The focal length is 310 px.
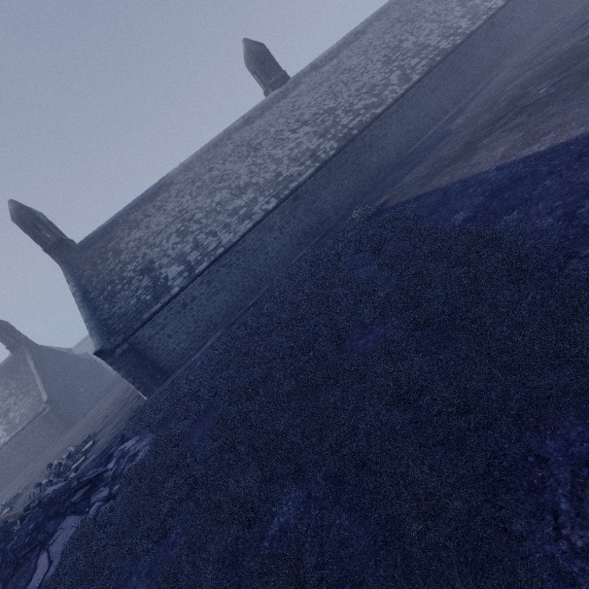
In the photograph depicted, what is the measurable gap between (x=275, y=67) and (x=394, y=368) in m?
26.2

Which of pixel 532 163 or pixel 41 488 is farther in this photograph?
pixel 41 488

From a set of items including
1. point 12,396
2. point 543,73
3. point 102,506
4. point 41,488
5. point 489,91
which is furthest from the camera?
point 12,396

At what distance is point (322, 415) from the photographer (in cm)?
431

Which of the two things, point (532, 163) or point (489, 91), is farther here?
point (489, 91)

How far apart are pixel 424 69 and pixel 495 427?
23.5 meters

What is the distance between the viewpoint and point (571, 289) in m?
3.02

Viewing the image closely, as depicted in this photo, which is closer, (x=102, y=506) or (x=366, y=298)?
(x=366, y=298)

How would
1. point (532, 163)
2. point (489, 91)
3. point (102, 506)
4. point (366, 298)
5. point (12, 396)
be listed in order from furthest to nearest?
point (12, 396) > point (489, 91) > point (102, 506) > point (532, 163) > point (366, 298)

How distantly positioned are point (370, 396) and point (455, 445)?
1164 millimetres

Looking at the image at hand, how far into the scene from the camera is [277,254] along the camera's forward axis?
17.1 meters

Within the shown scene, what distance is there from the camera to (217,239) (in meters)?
16.6

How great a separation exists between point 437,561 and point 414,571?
18cm

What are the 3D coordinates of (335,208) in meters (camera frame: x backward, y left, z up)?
(-18.07, -2.41, 5.02)

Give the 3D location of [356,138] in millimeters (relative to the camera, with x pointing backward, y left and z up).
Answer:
(-18255, -3633, 9191)

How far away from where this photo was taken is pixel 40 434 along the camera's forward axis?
27.8 metres

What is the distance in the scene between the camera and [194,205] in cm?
1854

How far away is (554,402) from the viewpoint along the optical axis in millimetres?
2649

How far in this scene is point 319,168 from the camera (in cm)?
1744

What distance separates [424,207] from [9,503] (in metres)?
26.6

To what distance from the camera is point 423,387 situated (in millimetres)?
3593

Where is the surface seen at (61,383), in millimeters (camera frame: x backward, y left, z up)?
(-31343, 23513, -8960)

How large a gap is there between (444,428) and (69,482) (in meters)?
12.0
